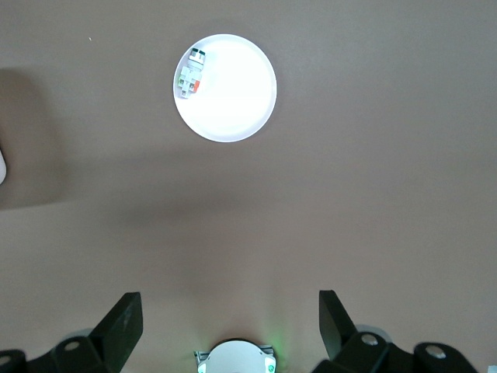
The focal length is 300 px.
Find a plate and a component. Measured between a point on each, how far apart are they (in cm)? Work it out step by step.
Plate: pixel (234, 102), depth ≈ 55.4 cm
Component: pixel (189, 75), depth ≈ 50.8 cm
Offset across the image ≈ 7.9 cm
Depth offset = 55.4 - 50.8 = 4.6 cm
Distance = √(offset across the image² + depth offset²) = √(7.9² + 4.6²) = 9.1 cm
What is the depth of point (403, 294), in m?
0.680
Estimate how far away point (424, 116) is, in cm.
57.0
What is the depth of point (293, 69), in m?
0.543
